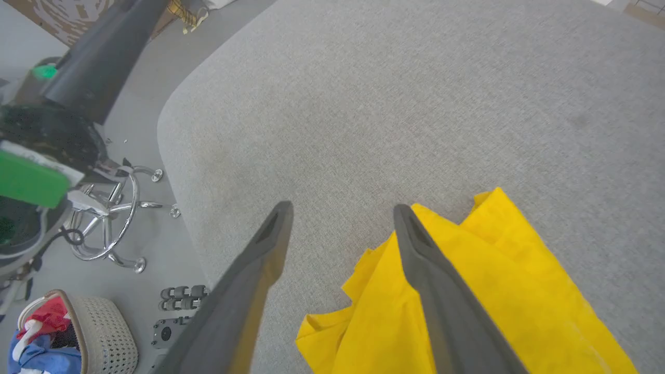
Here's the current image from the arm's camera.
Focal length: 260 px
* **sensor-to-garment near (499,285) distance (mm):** 152
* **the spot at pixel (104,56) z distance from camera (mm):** 124
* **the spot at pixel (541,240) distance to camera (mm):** 156
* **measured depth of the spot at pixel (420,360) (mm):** 156
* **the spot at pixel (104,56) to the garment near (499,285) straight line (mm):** 251
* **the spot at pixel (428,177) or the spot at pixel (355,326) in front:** spot at pixel (355,326)
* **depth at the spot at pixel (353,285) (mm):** 192
